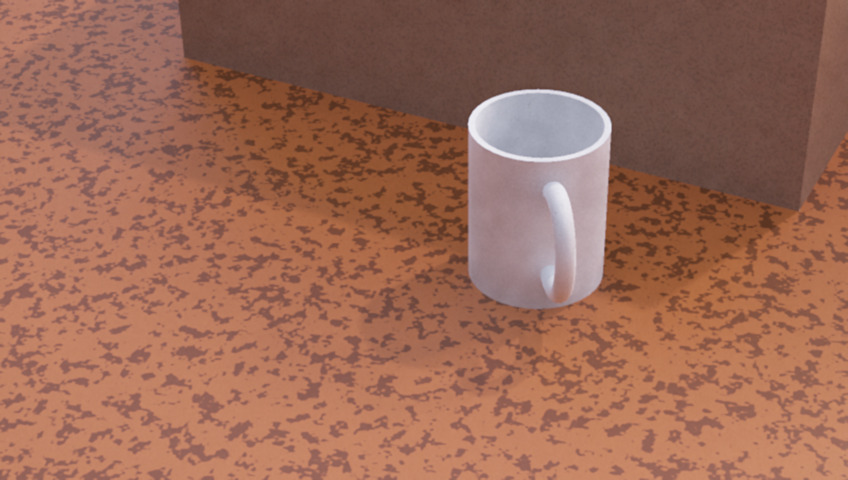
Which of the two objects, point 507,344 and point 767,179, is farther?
point 767,179

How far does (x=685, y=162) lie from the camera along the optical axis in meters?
0.92

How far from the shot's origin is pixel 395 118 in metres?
0.99

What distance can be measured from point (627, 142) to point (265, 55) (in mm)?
238

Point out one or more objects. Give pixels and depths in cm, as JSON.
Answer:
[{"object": "mug", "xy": [537, 197], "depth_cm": 79.5}]

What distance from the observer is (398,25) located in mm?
964

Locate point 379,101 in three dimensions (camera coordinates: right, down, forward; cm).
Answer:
(-2.7, -8.3, 100.0)

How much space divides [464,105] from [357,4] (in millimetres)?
86

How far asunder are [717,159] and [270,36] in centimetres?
28.6

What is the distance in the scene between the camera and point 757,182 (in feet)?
2.97

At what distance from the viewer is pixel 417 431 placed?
2.480ft

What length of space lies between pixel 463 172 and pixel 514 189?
0.15m

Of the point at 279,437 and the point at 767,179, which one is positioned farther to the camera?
the point at 767,179

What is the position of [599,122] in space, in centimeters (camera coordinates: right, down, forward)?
(8.6, -5.8, 82.2)

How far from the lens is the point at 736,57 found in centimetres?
87.1

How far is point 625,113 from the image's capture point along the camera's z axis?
0.92 metres

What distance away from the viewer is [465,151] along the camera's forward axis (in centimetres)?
95.8

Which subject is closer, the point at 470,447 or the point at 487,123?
the point at 470,447
